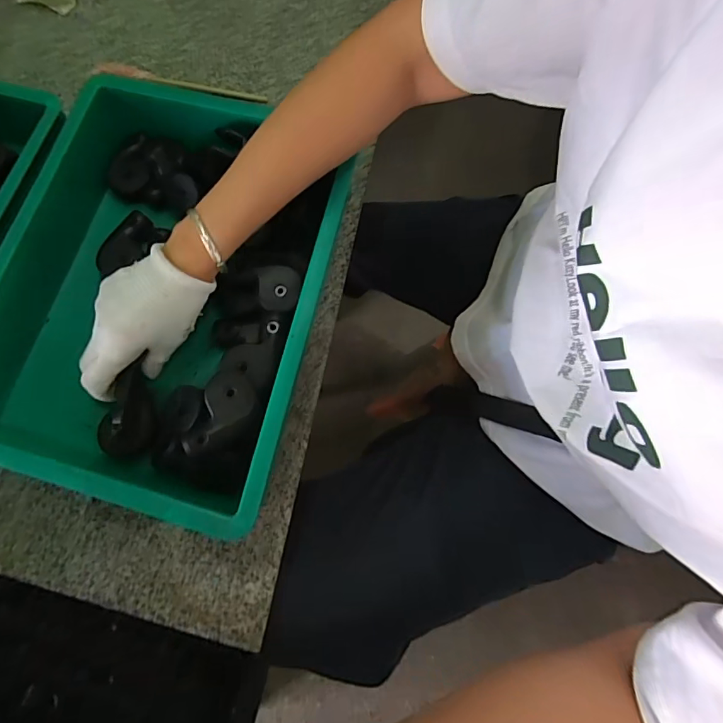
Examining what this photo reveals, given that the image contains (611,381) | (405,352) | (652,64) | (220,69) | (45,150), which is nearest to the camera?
(652,64)

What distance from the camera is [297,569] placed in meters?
0.44

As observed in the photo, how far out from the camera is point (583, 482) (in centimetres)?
44.3

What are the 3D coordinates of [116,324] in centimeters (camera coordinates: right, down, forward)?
(-18.2, -2.9, 33.3)

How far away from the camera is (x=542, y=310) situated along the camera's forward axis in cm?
42.6

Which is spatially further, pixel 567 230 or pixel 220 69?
pixel 220 69

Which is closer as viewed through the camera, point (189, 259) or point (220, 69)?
point (189, 259)

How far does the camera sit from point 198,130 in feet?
1.33

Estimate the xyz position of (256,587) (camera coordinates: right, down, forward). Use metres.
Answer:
(-0.086, 0.172, 0.401)

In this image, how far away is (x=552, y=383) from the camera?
400 millimetres

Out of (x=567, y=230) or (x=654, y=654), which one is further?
(x=567, y=230)

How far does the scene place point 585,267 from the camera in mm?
300

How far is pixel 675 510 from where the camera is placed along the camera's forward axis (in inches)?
11.30

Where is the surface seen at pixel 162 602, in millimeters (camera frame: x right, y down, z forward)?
(-158, 182, 391)

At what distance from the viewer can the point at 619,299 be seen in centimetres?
28.7

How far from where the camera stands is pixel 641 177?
0.26m

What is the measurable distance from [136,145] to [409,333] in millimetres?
877

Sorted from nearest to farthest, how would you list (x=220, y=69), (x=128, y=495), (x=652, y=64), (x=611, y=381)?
(x=652, y=64) → (x=611, y=381) → (x=128, y=495) → (x=220, y=69)

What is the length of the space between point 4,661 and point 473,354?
438 millimetres

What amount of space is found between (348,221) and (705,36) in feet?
0.99

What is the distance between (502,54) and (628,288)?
0.510ft

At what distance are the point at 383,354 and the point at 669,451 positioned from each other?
93.1cm

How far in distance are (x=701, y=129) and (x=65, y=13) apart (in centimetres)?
64.5
